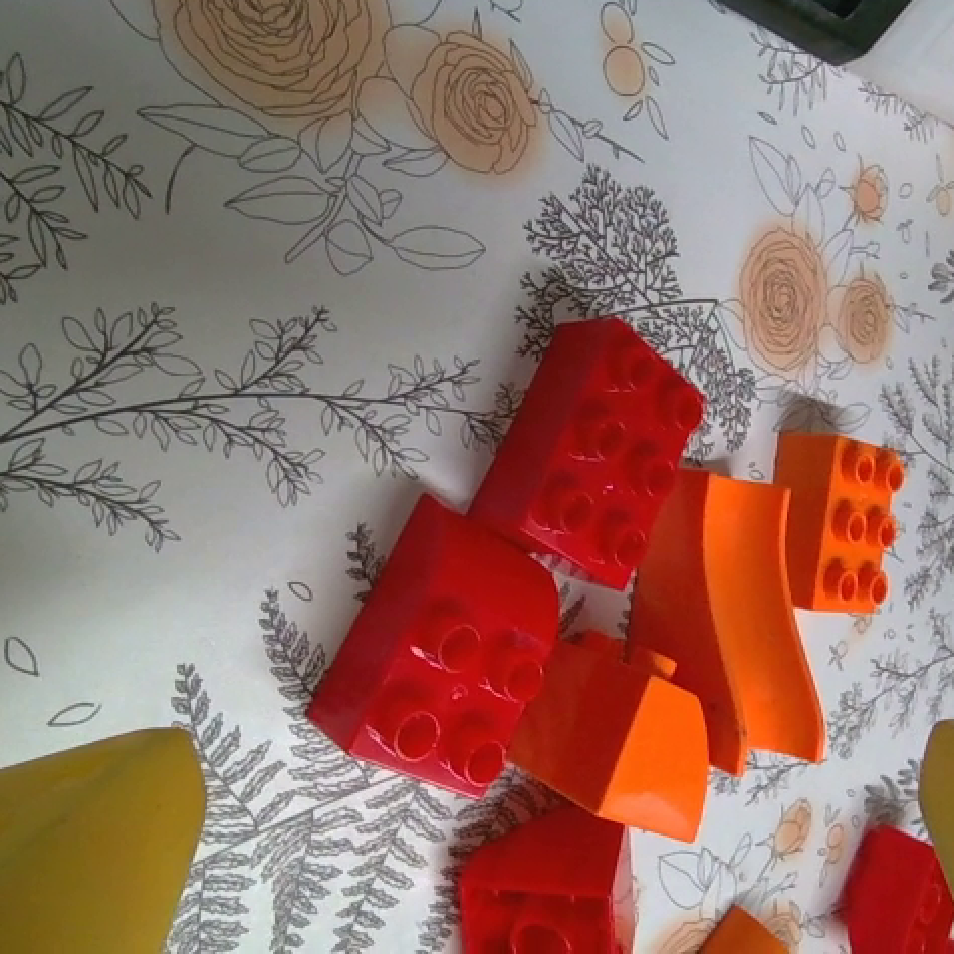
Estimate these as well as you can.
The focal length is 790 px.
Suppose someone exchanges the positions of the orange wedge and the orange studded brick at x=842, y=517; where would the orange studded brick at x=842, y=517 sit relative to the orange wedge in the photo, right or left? left
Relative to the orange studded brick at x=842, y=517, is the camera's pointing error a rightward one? no
